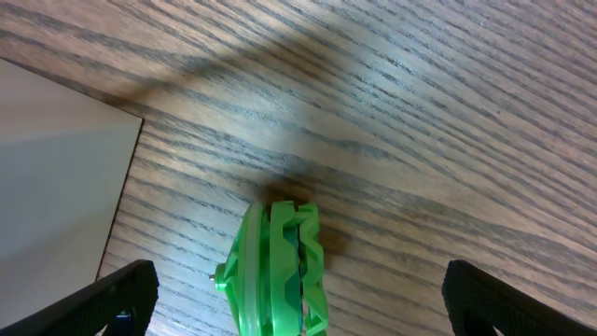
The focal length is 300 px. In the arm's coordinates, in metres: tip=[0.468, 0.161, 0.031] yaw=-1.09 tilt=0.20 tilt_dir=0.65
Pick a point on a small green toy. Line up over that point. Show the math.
Small green toy: pixel (270, 273)
Spot straight below the gripper: (295, 278)
Offset right in the picture ≈ -0.006 m
Offset up in the picture ≈ 0.008 m
Picture right, in the arm's axes = (cos(yaw), sin(yaw)) = (cos(-1.09), sin(-1.09)) = (0.462, -0.887)
Picture up, in the arm's axes = (-sin(yaw), cos(yaw)) = (0.887, 0.462)
Move = offset right * picture right + offset up * picture up = -0.006 * (0.462, -0.887) + 0.008 * (0.887, 0.462) = (0.004, 0.009) m
Goal = tip + move = (0.468, 0.161) + (0.004, 0.009) = (0.472, 0.170) m
Distance to move = sqrt(0.004^2 + 0.009^2) = 0.010 m
Lined up to begin with (within 0.02 m)? 0.010 < 0.02, so yes
